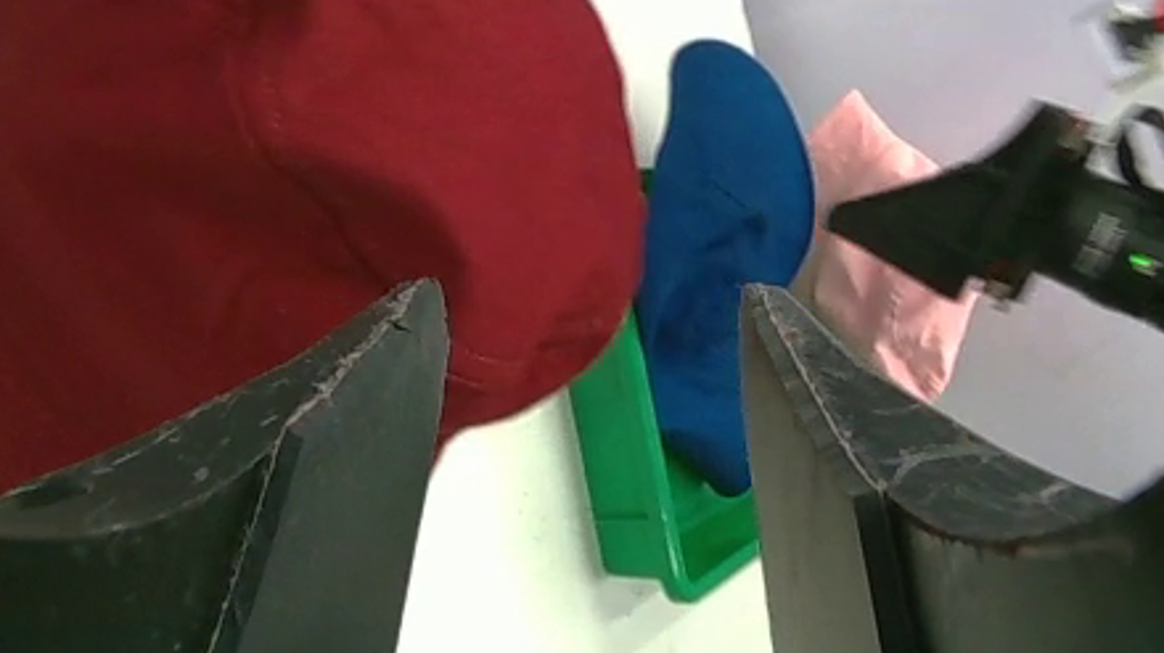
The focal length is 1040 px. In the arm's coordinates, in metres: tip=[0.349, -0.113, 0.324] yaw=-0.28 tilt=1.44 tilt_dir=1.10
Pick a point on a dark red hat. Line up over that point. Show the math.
Dark red hat: at (149, 107)
Where the gripper would land: (19, 446)
Error right in the picture ≈ -0.022 m, ignoring height (the point only appears right of the landing spot because of the viewpoint)
Error up in the picture ≈ 0.056 m
Picture right, in the arm's axes = (cos(yaw), sin(yaw)) = (cos(-0.28), sin(-0.28)) = (0.961, -0.276)
Picture up, in the arm's axes = (-sin(yaw), cos(yaw)) = (0.276, 0.961)
Move = error right × picture right + error up × picture up = -0.022 × (0.961, -0.276) + 0.056 × (0.276, 0.961) = (-0.006, 0.060) m
Goal = tip + move = (0.349, -0.113) + (-0.006, 0.060) = (0.343, -0.053) m
Length of the move = √((-0.006)² + 0.060²) = 0.060 m
Lined up to begin with (within 0.02 m)? 0.060 ≥ 0.02, so no
